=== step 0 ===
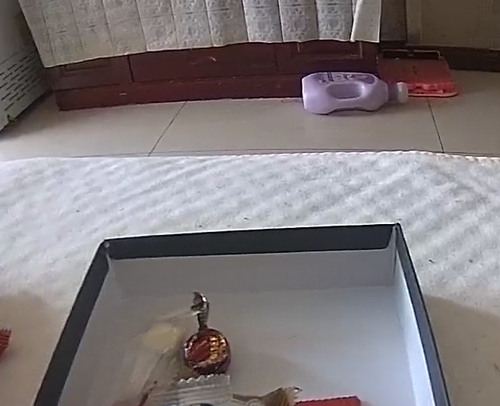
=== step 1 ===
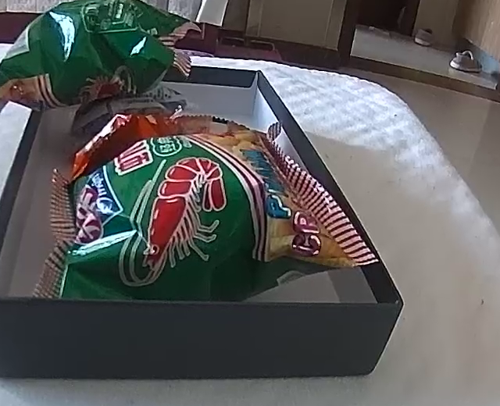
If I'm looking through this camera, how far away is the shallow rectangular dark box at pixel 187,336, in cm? approximately 20.9 centimetres
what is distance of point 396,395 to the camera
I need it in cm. approximately 23.2 centimetres
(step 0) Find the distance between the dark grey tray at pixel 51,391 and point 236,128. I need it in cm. approximately 153.9 centimetres
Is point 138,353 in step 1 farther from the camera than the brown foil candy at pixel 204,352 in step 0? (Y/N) N
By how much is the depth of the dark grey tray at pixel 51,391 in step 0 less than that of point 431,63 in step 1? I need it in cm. 272.2 centimetres
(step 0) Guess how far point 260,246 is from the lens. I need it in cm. approximately 32.9 centimetres
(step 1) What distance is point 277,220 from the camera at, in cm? approximately 21.8 centimetres
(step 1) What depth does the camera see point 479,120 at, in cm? approximately 229.1 centimetres
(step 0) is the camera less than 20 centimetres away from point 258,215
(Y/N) N
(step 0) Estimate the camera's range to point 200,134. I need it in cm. approximately 173.5 centimetres
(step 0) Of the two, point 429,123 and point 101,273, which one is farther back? point 429,123
